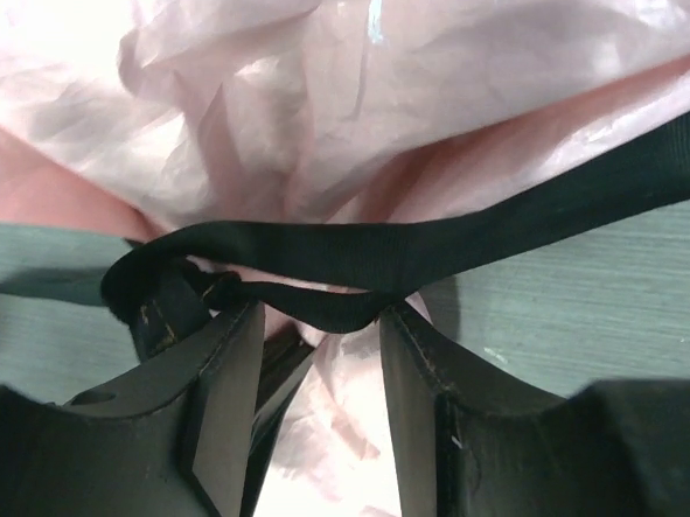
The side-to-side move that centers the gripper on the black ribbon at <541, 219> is seven centimetres to the right.
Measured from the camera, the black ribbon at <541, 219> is fifteen centimetres away.
